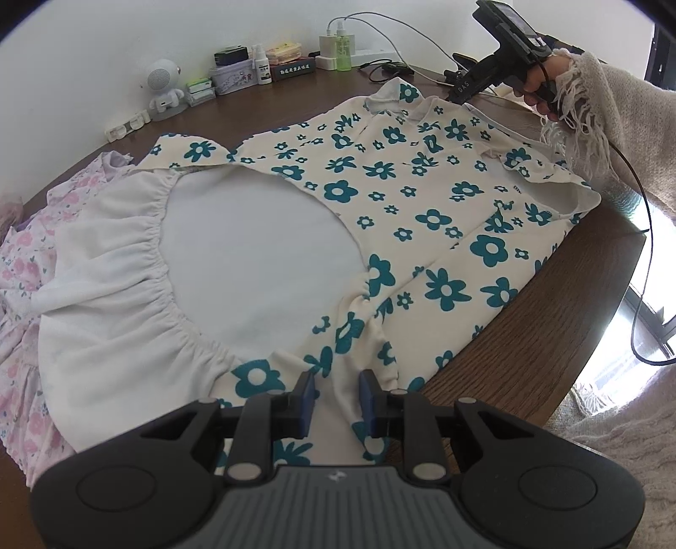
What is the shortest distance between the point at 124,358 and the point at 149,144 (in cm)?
42.4

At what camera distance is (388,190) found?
0.269 meters

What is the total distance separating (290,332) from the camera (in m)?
0.192

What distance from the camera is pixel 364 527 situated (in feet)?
0.148

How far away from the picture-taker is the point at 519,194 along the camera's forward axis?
0.261m

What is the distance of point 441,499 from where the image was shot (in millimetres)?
51

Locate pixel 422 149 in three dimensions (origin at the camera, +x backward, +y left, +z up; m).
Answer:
(-0.310, -0.094, 0.175)

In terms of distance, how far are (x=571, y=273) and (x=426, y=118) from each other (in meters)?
0.258

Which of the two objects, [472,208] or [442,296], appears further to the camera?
[472,208]

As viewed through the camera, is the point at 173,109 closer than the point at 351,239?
No

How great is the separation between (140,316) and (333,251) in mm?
151

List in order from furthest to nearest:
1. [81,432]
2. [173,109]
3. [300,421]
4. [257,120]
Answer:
[173,109]
[257,120]
[81,432]
[300,421]

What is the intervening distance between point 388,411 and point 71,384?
213 millimetres

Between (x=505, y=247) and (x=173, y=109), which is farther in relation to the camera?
(x=173, y=109)

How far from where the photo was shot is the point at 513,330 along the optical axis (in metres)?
0.188

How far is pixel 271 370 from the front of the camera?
17.3cm

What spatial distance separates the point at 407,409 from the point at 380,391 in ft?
0.084

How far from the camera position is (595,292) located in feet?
0.654

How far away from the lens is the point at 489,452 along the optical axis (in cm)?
6.2

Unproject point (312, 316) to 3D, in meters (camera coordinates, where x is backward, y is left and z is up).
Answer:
(-0.198, 0.016, -0.006)

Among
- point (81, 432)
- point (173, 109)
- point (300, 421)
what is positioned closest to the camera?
point (300, 421)

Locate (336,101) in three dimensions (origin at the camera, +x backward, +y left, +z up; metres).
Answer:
(-0.423, 0.002, 0.323)

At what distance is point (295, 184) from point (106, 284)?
19.0 centimetres
